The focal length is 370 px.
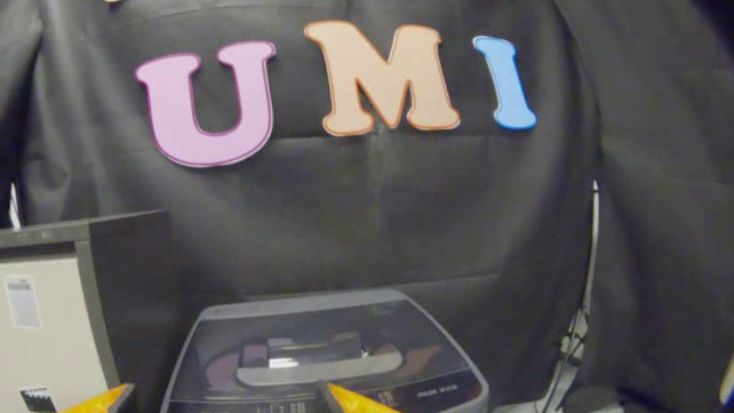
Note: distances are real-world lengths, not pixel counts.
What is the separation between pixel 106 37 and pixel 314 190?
0.617 m

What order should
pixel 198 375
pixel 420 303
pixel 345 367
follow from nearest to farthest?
pixel 198 375, pixel 345 367, pixel 420 303

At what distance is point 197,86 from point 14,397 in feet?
2.306

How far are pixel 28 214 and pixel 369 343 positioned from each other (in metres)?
0.710

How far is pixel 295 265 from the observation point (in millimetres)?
762

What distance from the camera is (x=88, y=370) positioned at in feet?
0.738

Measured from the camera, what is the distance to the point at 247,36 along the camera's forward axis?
696 mm

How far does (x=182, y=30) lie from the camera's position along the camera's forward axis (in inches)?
25.78

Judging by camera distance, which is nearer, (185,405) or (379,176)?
(185,405)

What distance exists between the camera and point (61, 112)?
0.560 m

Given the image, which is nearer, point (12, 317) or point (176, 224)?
point (12, 317)

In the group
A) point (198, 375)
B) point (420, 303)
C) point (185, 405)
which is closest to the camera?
point (185, 405)

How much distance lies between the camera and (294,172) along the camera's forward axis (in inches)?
29.28

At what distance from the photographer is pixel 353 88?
0.754m

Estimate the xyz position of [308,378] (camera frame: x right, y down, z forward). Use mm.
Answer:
(-55, 223, 384)

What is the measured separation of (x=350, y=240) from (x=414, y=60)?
0.490 m

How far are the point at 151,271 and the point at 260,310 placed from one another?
23.1cm

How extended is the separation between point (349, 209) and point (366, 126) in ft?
0.662

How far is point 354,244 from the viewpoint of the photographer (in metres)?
0.795

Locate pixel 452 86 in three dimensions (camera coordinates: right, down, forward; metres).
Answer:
(0.223, -0.324, 0.849)

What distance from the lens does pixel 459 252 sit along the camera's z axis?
34.20 inches

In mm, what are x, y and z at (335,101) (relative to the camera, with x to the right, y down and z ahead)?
(-52, -246, 744)

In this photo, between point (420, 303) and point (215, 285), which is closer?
point (215, 285)
